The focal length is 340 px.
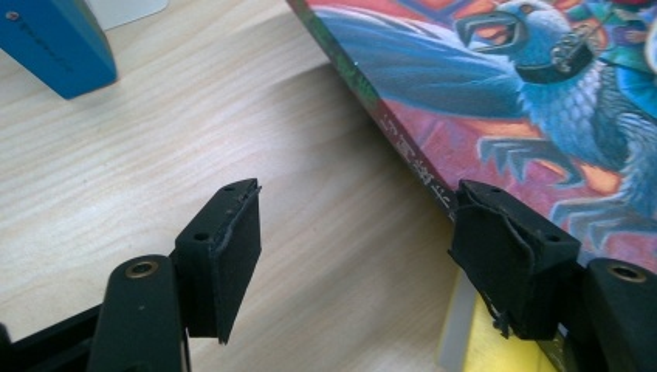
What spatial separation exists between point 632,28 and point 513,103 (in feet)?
0.207

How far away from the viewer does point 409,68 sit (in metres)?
0.104

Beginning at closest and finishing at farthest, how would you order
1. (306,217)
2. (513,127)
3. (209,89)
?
(513,127)
(306,217)
(209,89)

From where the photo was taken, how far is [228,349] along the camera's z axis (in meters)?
0.139

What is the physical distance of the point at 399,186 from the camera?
172 mm

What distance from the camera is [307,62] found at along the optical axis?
7.65 inches

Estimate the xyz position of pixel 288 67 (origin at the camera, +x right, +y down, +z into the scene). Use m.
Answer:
(-0.022, -0.068, 0.192)

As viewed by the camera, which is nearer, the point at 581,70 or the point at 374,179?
the point at 581,70

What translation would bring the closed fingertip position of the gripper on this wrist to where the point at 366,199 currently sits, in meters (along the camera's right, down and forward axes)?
(0.010, -0.001, 0.055)

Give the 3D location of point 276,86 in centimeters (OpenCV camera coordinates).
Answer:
(-2.8, -5.5, 18.7)

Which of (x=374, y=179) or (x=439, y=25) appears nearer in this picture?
(x=439, y=25)

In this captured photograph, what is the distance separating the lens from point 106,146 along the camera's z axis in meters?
0.165

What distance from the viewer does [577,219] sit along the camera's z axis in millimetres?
86

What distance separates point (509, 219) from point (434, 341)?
3.82 inches

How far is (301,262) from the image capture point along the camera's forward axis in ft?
0.506

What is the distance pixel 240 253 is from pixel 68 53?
0.143 m

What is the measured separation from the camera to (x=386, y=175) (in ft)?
0.570

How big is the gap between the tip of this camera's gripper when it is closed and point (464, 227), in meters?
0.037

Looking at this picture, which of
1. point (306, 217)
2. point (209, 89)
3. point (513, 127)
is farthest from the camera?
point (209, 89)

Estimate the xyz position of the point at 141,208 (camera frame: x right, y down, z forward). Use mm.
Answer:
(-87, 11, 156)

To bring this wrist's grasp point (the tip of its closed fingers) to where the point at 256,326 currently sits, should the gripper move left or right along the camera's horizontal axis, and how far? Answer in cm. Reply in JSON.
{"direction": "left", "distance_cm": 4.0}

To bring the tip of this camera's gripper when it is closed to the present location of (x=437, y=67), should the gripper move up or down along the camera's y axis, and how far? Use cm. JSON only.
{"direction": "up", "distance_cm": 4.4}

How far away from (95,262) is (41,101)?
92 millimetres

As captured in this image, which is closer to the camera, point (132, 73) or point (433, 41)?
point (433, 41)

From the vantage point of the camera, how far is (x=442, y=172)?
0.091m

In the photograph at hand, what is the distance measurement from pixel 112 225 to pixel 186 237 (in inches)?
4.36

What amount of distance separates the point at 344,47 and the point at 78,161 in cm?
14.0
